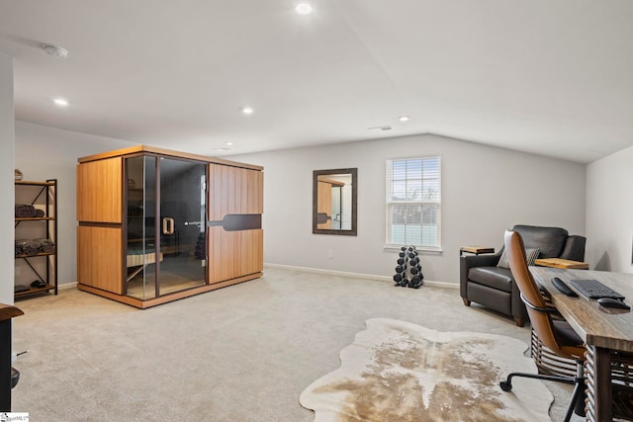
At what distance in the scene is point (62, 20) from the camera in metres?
2.12

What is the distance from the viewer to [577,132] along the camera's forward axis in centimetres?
315

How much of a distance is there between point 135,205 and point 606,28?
15.1 feet

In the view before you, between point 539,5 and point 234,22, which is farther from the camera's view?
point 234,22

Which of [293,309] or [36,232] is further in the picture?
[36,232]

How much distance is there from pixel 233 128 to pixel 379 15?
11.5 ft

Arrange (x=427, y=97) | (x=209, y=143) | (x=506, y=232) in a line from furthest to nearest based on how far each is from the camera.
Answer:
1. (x=209, y=143)
2. (x=427, y=97)
3. (x=506, y=232)

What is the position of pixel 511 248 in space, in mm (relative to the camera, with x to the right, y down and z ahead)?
(1122, 216, 1849)

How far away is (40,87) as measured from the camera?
329cm

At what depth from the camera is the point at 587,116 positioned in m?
2.64

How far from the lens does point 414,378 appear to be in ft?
7.59

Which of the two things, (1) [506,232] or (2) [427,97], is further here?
(2) [427,97]

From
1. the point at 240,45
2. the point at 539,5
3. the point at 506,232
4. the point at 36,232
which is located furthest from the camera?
the point at 36,232

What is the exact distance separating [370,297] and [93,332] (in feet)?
10.6

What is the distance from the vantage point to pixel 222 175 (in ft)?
16.6

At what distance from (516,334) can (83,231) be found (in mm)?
5680

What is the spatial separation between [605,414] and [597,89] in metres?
1.96

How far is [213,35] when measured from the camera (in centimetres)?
231

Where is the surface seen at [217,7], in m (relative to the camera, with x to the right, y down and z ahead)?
(-0.61, -1.26, 1.99)

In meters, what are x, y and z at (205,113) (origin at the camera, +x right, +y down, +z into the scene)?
(-1.46, -1.28, 4.22)

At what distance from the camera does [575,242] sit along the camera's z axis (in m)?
3.71

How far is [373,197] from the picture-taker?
5742mm

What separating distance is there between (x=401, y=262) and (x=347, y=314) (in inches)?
70.5
